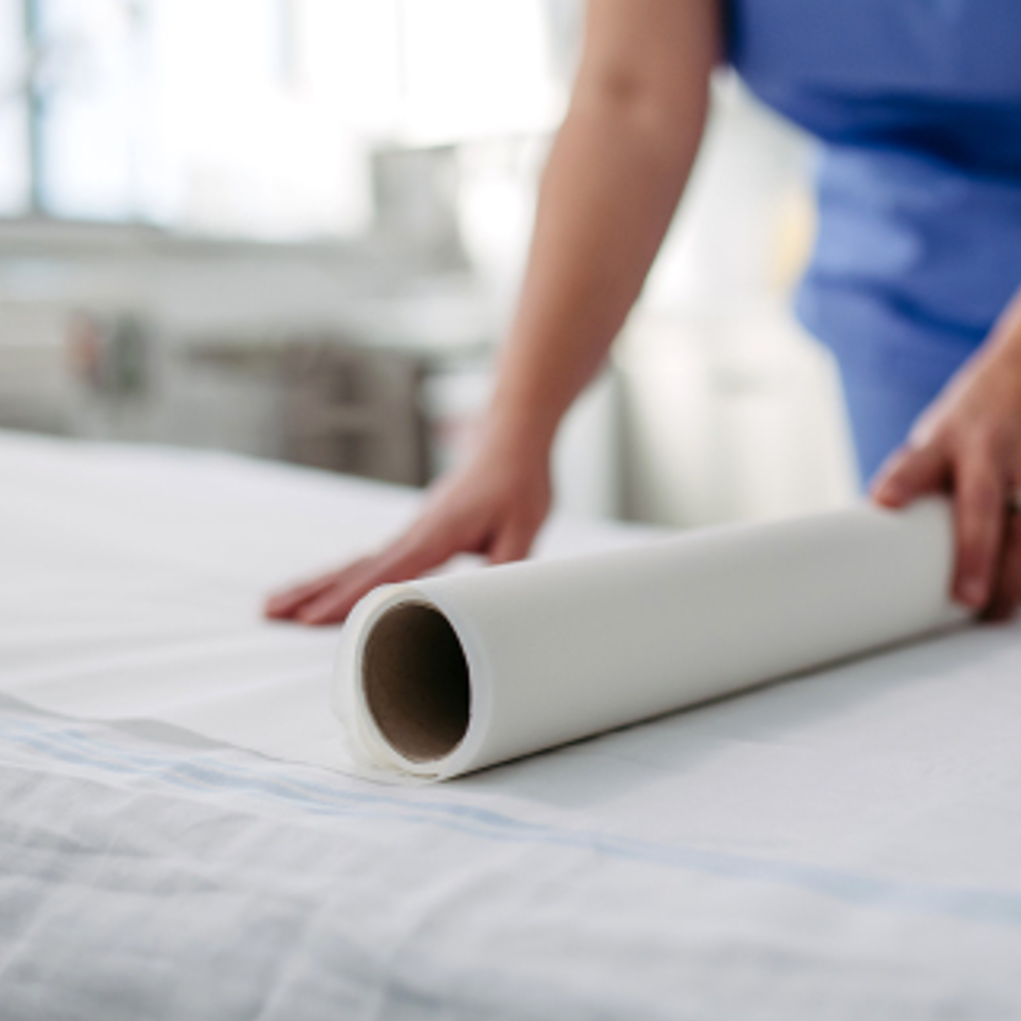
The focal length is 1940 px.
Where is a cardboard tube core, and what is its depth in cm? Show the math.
Position in the image: (416, 683)
Opposite edges: (404, 604), (429, 759)
Span in the image = sqrt((429 - 404)**2 + (759 - 604)**2) = 157 px
Physical span ~ 6.9 cm
Distance = focal length * physical span / span in the image = 1940 * 6.9 / 157 = 85.3 cm
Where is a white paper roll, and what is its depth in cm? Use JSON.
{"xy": [645, 632], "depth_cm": 86.8}
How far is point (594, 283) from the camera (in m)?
1.268
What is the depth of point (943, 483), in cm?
108.4
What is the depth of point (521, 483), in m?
1.136
